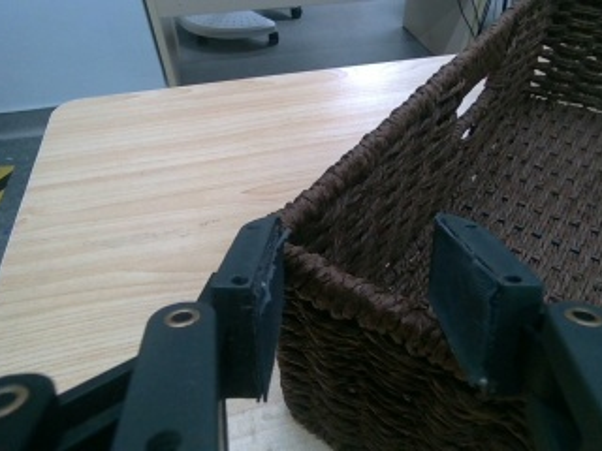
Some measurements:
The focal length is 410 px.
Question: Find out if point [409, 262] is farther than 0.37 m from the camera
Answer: No.

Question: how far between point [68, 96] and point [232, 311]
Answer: I'd say 168.5 cm.

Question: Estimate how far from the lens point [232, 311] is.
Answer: Roughly 7.3 cm.

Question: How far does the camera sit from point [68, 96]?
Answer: 147.2 cm.

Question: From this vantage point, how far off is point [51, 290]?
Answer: Estimated at 25.6 cm.

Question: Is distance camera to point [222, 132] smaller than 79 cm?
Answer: Yes.

